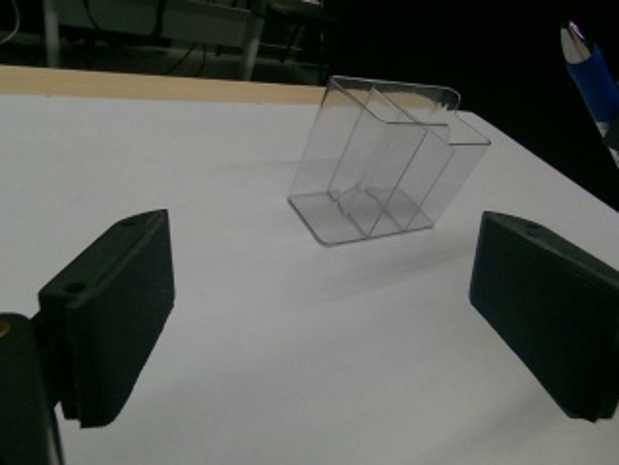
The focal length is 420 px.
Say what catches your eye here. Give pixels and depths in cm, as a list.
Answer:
- pen (606, 107): 18.7 cm
- organizer (374, 159): 26.2 cm

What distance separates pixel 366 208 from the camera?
296 millimetres

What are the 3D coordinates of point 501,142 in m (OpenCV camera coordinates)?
(0.277, -0.130, 0.613)

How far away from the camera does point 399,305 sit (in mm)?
285

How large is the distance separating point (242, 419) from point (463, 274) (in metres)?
0.215

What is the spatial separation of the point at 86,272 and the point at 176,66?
211.9 cm

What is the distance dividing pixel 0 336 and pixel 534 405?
0.922 feet

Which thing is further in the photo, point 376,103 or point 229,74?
point 229,74

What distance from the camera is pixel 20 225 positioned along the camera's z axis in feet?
0.766

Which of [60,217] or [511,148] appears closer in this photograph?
[60,217]

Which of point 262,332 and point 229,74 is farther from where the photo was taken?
point 229,74

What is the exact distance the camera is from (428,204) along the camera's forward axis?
0.334 metres

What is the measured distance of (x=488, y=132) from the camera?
632 mm

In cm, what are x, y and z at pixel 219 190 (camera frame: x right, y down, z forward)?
(-6.9, -3.2, 31.8)

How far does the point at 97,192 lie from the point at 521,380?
11.80 inches

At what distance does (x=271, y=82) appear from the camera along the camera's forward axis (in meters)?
2.135

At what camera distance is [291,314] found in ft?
0.818

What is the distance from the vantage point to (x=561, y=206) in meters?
0.503
